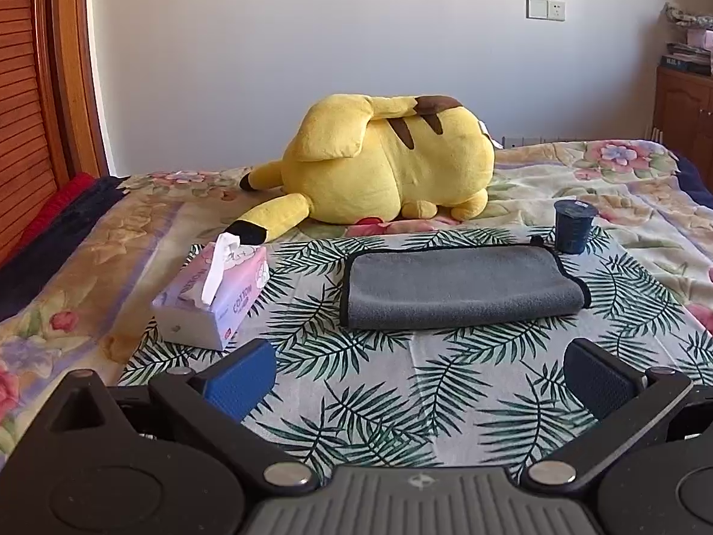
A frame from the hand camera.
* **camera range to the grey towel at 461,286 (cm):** 55
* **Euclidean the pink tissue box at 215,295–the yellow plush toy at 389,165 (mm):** 403
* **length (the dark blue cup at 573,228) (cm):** 8
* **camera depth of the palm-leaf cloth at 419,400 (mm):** 392
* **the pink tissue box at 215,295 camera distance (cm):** 45
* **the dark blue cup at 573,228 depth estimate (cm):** 63
